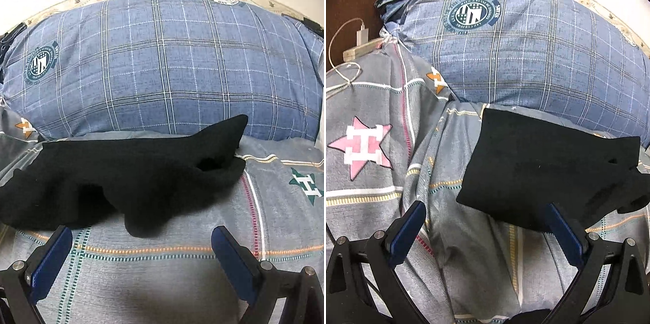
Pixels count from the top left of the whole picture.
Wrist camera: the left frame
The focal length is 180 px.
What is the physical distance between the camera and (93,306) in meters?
0.131

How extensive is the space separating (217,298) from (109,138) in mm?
407

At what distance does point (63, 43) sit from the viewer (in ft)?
1.293

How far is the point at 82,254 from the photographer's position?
0.575 feet

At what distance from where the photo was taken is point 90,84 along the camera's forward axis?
432mm

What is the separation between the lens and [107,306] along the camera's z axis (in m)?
0.131

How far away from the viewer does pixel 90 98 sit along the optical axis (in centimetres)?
44.3

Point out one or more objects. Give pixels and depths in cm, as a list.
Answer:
- large blue plaid pillow (160, 72): 42.2 cm

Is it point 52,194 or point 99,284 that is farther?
point 52,194

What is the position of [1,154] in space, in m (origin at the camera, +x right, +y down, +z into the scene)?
(-0.422, -0.031, 0.330)

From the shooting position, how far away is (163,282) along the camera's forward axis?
152mm

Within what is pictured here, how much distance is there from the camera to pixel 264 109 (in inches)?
16.82

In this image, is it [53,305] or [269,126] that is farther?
[269,126]

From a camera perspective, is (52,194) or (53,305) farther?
(52,194)

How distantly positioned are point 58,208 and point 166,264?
160mm

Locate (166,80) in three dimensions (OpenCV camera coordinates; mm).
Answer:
(16, -212, 427)

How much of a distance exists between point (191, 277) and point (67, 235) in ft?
0.442

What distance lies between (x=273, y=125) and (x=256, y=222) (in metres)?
0.360
